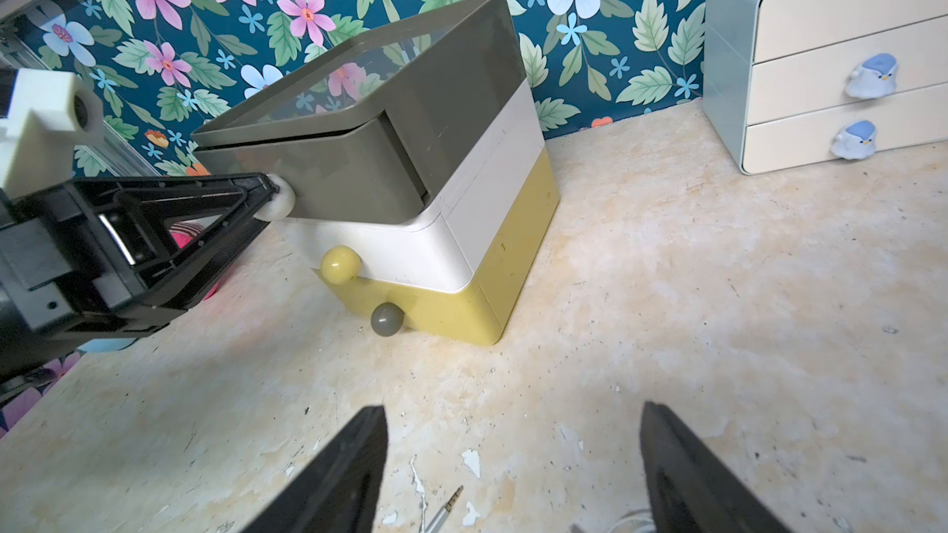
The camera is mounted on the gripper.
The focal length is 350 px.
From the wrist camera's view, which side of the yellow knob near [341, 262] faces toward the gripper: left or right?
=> right
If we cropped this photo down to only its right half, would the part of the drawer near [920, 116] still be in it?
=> yes
